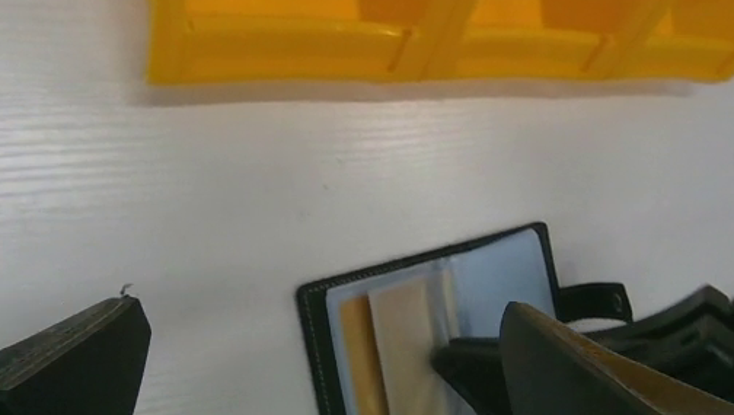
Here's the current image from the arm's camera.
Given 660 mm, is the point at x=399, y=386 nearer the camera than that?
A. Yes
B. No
A
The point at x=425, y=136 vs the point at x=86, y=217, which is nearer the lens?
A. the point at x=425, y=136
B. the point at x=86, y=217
B
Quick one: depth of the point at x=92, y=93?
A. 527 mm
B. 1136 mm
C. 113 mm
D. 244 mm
D
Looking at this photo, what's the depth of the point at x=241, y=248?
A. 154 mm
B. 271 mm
B
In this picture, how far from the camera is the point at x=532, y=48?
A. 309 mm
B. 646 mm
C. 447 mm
A
